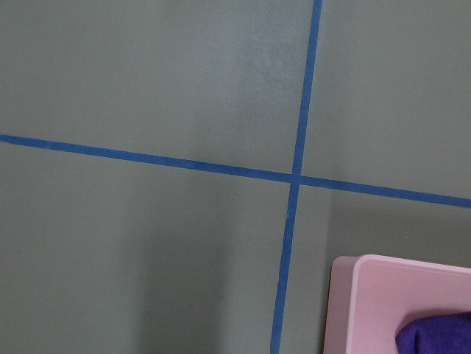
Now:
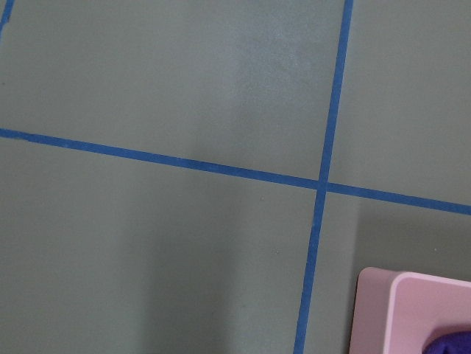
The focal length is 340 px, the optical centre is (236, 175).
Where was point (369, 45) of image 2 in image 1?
[337, 44]
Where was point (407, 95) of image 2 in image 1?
[375, 91]
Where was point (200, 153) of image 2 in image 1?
[177, 150]
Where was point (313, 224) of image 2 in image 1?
[288, 216]
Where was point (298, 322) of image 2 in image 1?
[274, 312]
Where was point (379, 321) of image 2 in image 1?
[346, 304]
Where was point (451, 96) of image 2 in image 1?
[417, 91]
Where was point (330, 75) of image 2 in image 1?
[300, 73]
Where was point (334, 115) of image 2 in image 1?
[305, 111]
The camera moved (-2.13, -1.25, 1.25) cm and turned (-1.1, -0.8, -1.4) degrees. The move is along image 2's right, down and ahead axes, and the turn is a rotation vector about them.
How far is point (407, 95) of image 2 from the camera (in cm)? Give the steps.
In image 1: (375, 91)
Lens distortion: small
Without the rotation = (375, 91) rotated by (1.1, 0.8, 1.4) degrees = (383, 87)
Shift in x = 383 − 407 = -24 px
Pixels from centre = 383 − 236 = 147 px
Depth = (focal length × move right − pixels from centre × move ahead) / shift = (340 × (-2.13) − 147 × 1.25) / (-24) = (-724.2 − 183.75) / (-24) = -907.95 / (-24) = 37.8 cm
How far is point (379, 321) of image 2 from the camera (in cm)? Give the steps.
In image 1: (346, 304)
Lens distortion: small
Without the rotation = (346, 304) rotated by (1.1, 0.8, 1.4) degrees = (347, 300)
Shift in x = 347 − 379 = -32 px
Pixels from centre = 347 − 236 = 111 px
Depth = (focal length × move right − pixels from centre × move ahead) / shift = (340 × (-2.13) − 111 × 1.25) / (-32) = (-724.2 − 138.75) / (-32) = -862.95 / (-32) = 27.0 cm
